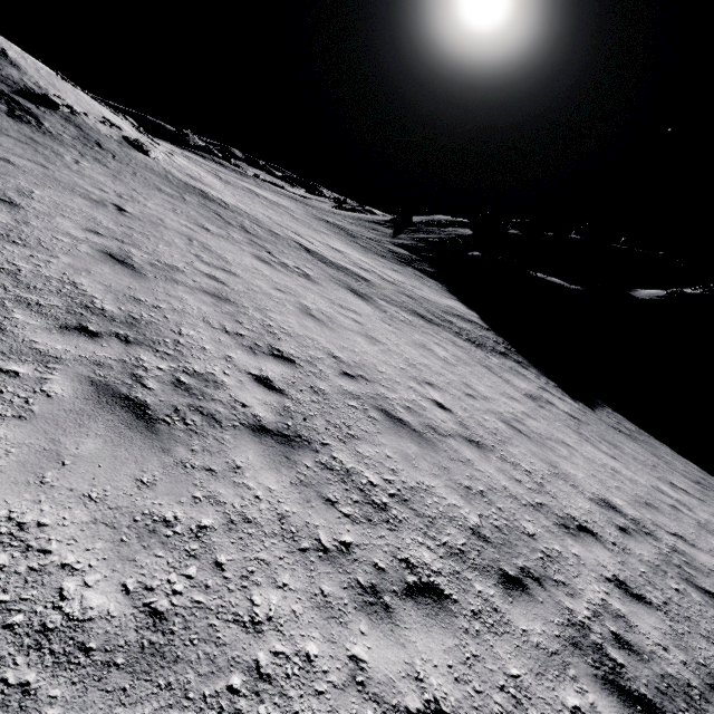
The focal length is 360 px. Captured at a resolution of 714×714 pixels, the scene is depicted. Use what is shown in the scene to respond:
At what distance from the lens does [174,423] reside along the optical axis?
3732 millimetres

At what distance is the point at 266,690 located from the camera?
219 centimetres

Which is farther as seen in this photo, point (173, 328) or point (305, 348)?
point (305, 348)

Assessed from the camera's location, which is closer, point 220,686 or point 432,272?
point 220,686

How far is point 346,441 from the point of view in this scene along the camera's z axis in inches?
195

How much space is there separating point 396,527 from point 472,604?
0.99 m

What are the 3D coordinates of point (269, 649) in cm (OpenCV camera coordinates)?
(-58, 195, 238)

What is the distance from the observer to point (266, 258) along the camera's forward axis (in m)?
12.5

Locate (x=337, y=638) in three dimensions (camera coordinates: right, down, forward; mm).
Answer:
(-145, 2090, 2648)

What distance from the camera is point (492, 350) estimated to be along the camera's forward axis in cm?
1773

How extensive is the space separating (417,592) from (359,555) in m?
0.63

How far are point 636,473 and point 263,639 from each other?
1193 cm

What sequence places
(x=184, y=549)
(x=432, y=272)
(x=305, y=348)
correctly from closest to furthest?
(x=184, y=549), (x=305, y=348), (x=432, y=272)

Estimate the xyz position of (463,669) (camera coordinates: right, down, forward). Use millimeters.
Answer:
(864, 2537, 2895)

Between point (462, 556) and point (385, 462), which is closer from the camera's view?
point (462, 556)

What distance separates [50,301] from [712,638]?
32.7 feet

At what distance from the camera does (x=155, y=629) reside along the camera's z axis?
2.20 metres

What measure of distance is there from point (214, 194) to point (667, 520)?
2304 centimetres

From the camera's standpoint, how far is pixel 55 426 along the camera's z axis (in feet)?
10.1

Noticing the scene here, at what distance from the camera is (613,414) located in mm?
16094

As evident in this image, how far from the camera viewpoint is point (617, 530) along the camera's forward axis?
21.4 feet

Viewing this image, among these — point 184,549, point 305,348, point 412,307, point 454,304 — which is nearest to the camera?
point 184,549

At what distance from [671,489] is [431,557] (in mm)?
10985
